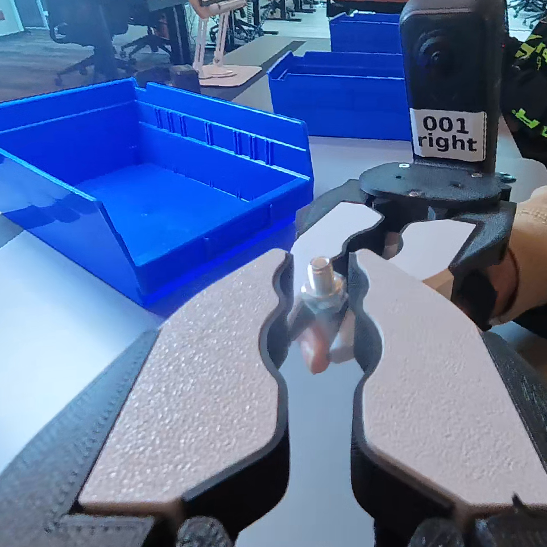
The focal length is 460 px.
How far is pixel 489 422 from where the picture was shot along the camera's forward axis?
2.81 inches

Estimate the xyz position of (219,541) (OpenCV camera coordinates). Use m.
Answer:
(-0.006, 0.034, 0.058)

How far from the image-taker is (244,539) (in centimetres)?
22.8

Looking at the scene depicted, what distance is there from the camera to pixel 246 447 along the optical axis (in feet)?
0.233

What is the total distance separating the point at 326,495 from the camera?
0.242 m

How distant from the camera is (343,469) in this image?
25.4 cm

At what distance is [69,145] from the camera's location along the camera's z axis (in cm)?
56.7

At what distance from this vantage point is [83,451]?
7.3 centimetres

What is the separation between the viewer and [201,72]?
1.175 m

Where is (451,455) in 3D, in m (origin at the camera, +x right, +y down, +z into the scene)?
(0.028, 0.028, 0.067)

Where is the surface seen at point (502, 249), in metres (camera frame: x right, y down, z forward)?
(0.098, -0.010, 0.184)

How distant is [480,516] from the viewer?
0.059m
